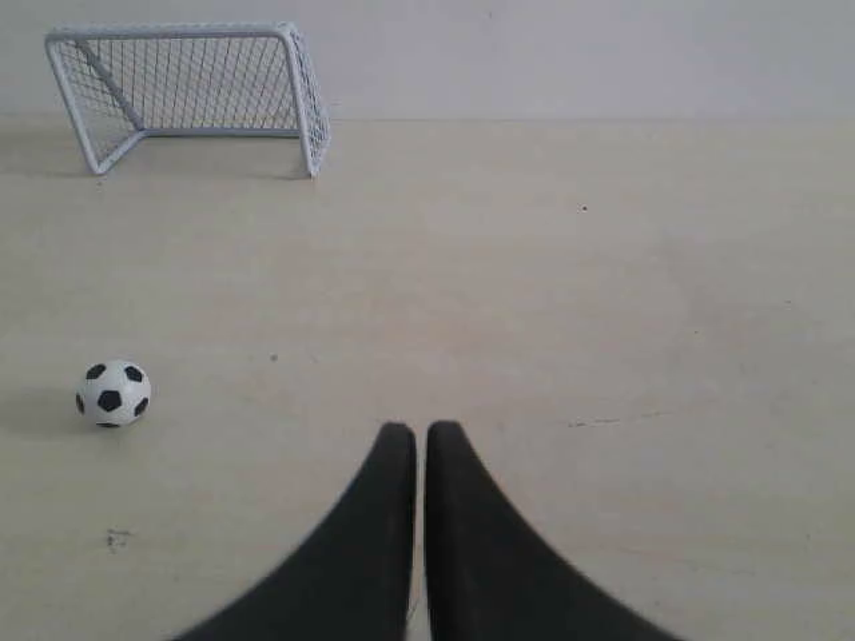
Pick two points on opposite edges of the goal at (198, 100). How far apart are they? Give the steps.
Actual size ≈ 21.5 cm
Opposite edges: (63, 100), (321, 100)
Size in pixels = 321 − 63 = 258 px
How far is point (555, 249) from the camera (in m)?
0.474
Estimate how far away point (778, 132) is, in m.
0.621
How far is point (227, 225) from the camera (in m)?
0.519
